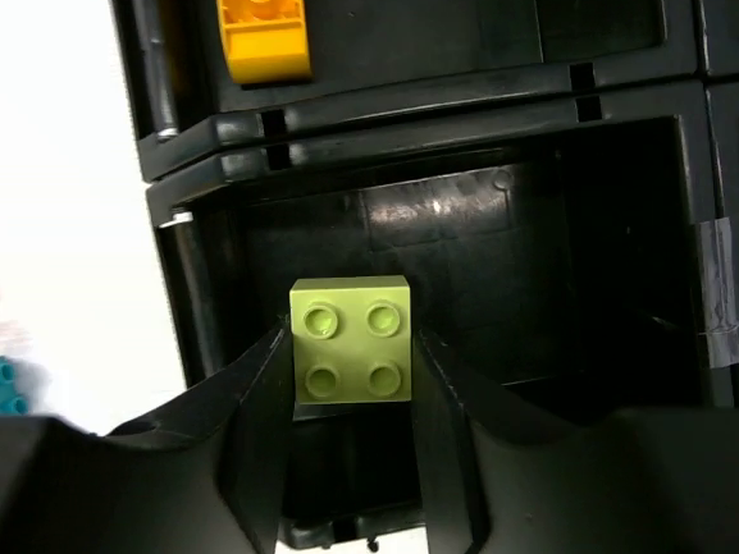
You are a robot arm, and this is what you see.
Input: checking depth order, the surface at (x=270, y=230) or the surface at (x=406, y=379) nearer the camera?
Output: the surface at (x=406, y=379)
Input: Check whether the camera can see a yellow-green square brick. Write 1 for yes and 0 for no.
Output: 1
